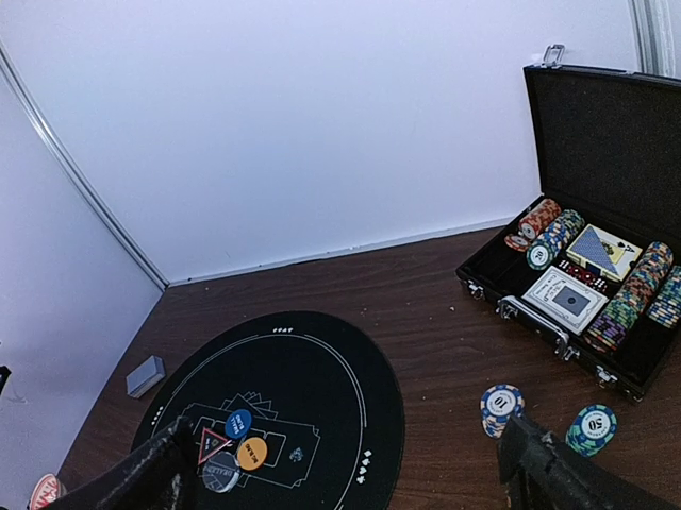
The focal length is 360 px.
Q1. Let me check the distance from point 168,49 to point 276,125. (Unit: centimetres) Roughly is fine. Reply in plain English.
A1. The vector from point 168,49 to point 276,125 has a length of 25 centimetres.

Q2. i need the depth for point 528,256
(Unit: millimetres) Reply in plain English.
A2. In this image, the depth of point 528,256 is roughly 454 millimetres.

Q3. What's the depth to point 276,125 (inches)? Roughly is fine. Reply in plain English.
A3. From the viewpoint of this photo, point 276,125 is 23 inches away.

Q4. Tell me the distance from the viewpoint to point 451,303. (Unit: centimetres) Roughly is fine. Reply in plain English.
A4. The range from the camera to point 451,303 is 48 centimetres.

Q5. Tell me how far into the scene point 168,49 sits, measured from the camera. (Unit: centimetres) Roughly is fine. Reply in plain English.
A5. Relative to the camera, point 168,49 sits at a depth of 51 centimetres.

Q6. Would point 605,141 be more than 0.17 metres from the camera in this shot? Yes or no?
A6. yes

